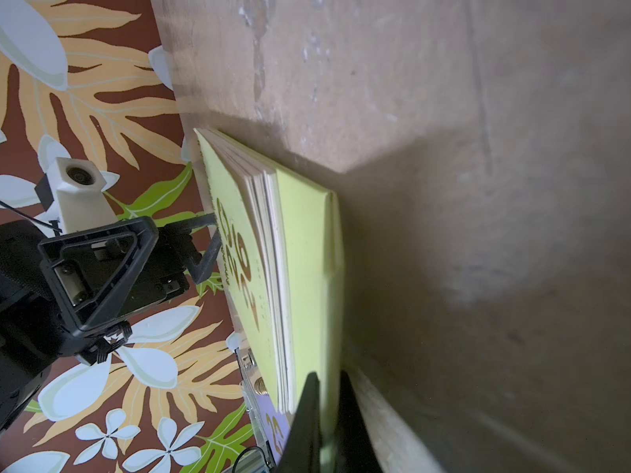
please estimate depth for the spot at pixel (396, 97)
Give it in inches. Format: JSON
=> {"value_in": 2.2}
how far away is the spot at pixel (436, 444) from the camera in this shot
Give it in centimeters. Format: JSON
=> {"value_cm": 7.3}
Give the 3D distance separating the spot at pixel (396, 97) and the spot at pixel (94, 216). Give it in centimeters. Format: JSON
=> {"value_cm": 31.9}
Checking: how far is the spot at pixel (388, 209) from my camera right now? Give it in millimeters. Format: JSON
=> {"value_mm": 67}
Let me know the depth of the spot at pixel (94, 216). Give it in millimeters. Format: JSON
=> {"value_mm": 271}
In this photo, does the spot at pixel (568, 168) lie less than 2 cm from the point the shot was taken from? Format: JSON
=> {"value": false}
